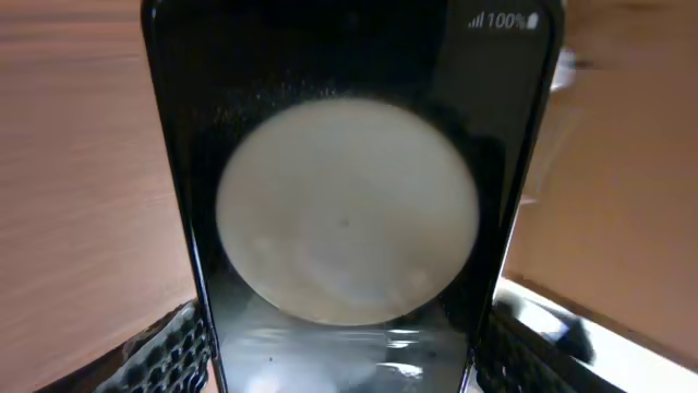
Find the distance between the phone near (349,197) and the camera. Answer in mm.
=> About 74mm
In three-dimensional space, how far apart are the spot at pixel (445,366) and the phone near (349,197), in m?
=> About 0.057m
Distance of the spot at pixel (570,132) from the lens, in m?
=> About 0.759m
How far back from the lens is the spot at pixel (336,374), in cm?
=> About 9.7cm
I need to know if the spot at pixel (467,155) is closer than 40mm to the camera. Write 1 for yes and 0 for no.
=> 0
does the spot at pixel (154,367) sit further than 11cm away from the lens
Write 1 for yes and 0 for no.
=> 0
